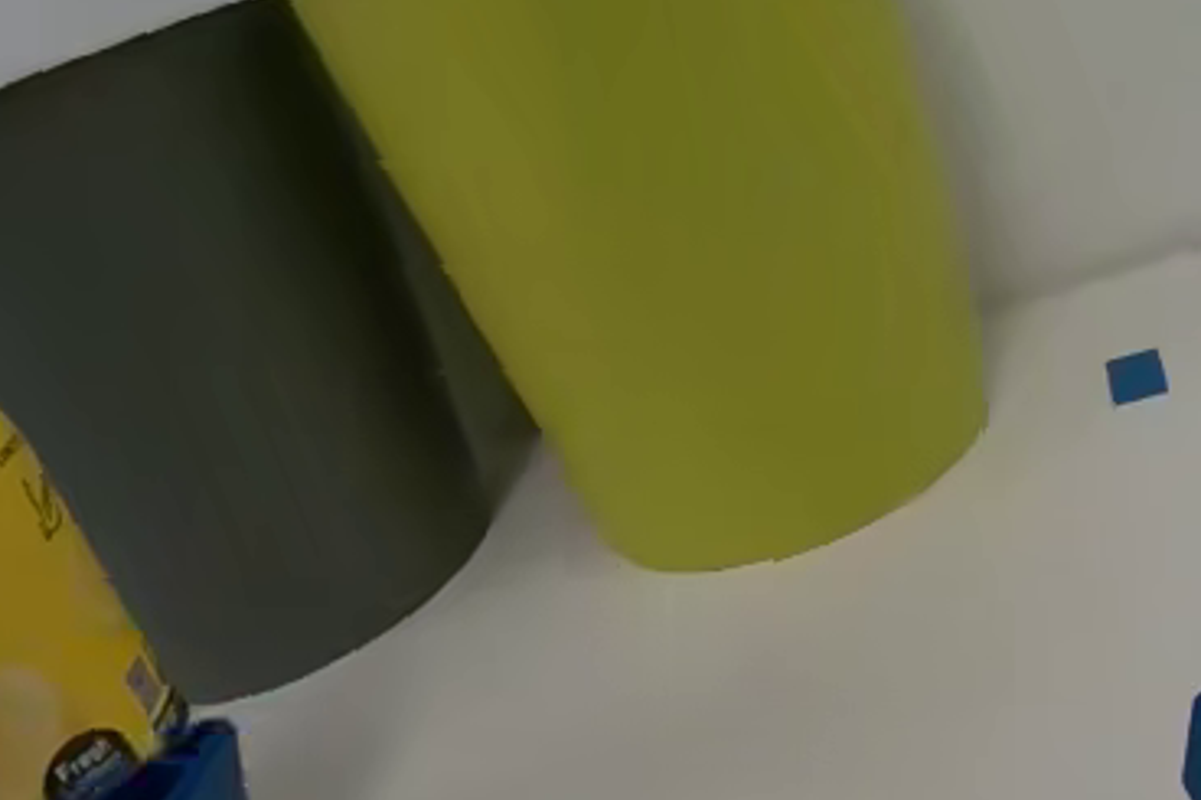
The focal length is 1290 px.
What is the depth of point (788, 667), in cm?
36.8
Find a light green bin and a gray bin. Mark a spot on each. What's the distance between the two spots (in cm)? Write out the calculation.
Light green bin: at (673, 223), depth ≈ 37.8 cm
Gray bin: at (213, 341), depth ≈ 42.8 cm
Offset across the image ≈ 15.9 cm
Depth offset = 42.8 − 37.8 = 5.0 cm
Total distance = √(offset across the image² + depth offset²) = √(15.9² + 5.0²) = 16.7 cm
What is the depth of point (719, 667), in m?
0.380
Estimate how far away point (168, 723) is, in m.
0.301
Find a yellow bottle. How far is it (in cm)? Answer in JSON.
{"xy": [50, 697], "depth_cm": 27.6}
